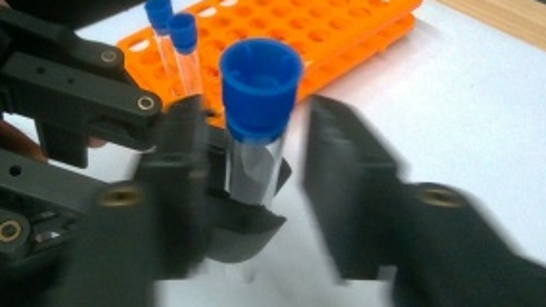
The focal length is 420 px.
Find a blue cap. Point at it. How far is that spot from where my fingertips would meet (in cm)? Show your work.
Where the fingertips would meet: at (246, 133), depth ≈ 11.2 cm
Blue cap: at (261, 64), depth ≈ 7.0 cm
Forward = object depth − fingertip depth = 7.0 − 11.2 = -4.2 cm
Right of the fingertips ≈ -0.1 cm
Down from the fingertips ≈ -1.4 cm
Total distance = √(forward² + right² + down²) = √((-4.2)² + (-0.1)² + (-1.4)²) = 4.4 cm
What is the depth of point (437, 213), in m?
0.080
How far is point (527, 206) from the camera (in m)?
0.255
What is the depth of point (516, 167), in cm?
27.4
